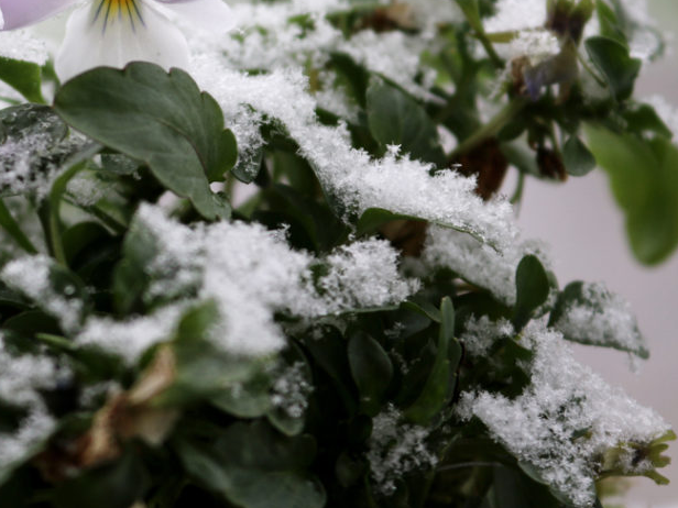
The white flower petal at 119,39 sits 259 millimetres from the camera.
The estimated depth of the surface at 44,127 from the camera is 243 millimetres.
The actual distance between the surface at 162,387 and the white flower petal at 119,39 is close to 71 millimetres.
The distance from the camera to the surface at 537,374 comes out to 248 millimetres.
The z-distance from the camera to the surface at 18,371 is 214 millimetres.
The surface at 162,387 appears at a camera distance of 204 millimetres.
